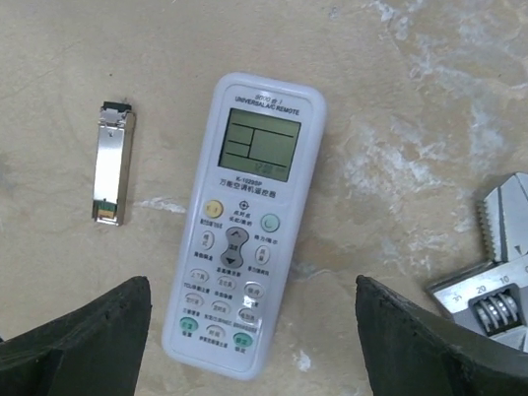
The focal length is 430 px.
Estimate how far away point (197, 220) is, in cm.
18.7
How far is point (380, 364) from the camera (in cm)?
11.7
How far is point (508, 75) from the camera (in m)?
0.182
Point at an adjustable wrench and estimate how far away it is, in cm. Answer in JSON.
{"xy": [522, 256], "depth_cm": 17.3}
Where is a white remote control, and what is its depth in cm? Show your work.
Location: (251, 227)
Edges: (209, 369), (275, 80)
Apparent size = √((275 - 209)² + (369 - 80)²) = 296 px
True size ≈ 12.9 cm
Depth = focal length · true size / apparent size = 430 · 12.9 / 296 = 18.7 cm
